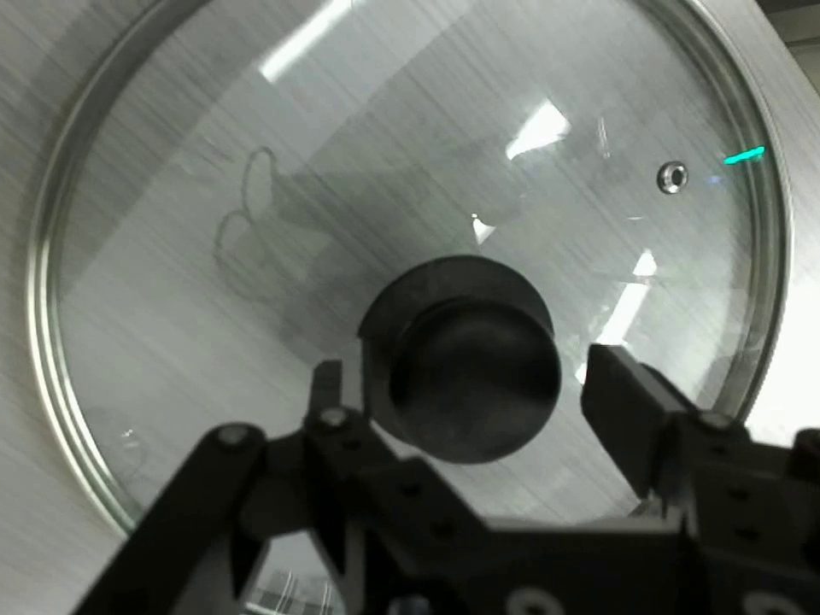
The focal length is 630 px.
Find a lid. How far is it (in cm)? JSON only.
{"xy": [336, 142], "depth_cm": 20.1}
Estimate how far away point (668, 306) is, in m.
0.23
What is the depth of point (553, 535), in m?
0.10
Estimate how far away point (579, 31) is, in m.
0.20
